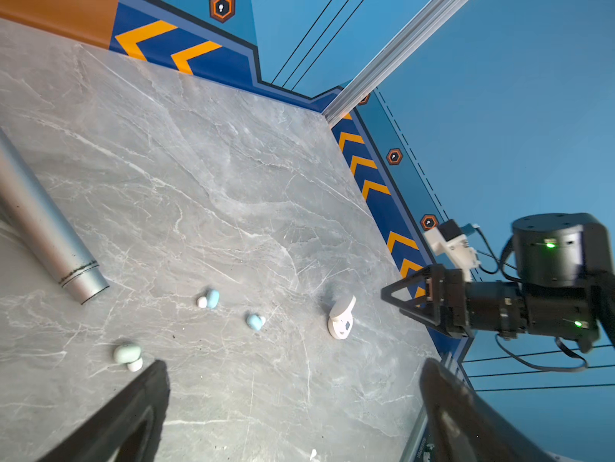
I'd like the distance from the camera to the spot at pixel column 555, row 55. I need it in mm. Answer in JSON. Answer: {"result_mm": 534}
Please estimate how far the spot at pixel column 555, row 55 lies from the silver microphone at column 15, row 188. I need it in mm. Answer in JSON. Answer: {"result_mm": 861}
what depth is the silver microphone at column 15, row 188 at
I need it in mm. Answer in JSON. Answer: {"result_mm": 206}
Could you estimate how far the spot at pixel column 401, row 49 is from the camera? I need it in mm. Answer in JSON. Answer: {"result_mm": 671}
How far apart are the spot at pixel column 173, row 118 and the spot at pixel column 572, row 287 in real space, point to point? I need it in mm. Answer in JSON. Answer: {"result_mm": 539}
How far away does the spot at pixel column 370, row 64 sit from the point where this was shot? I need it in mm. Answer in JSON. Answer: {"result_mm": 714}
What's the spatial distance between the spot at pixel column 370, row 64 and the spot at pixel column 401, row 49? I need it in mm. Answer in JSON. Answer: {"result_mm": 81}
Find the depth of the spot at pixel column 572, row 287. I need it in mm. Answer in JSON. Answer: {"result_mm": 285}
